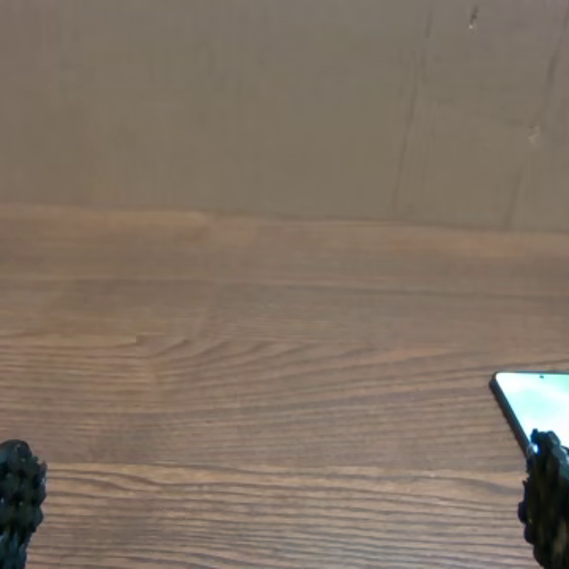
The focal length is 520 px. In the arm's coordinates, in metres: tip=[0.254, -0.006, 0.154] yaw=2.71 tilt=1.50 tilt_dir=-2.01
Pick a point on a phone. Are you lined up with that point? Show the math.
Phone: pixel (552, 402)
Going straight down, the gripper lands: below the picture
Offset right in the picture ≈ 0.199 m
Offset up in the picture ≈ 0.201 m
Picture right, in the arm's axes = (cos(yaw), sin(yaw)) = (cos(2.71), sin(2.71)) = (-0.908, 0.418)
Picture up, in the arm's axes = (-sin(yaw), cos(yaw)) = (-0.418, -0.908)
Move = offset right × picture right + offset up × picture up = 0.199 × (-0.908, 0.418) + 0.201 × (-0.418, -0.908) = (-0.265, -0.099) m
Target = tip + move = (0.254, -0.006) + (-0.265, -0.099) = (-0.011, -0.105) m
Distance to move = √((-0.265)² + (-0.099)²) = 0.283 m
Lined up (within 0.02 m)? 0.283 ≥ 0.02, so no
